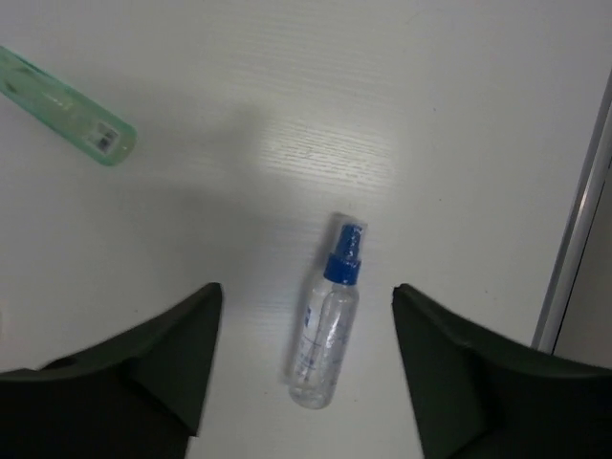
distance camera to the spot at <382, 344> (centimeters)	29
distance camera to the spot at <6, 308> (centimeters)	23
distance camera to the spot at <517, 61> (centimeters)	26
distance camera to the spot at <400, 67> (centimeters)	24
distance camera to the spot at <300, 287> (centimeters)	26
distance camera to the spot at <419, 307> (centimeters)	11
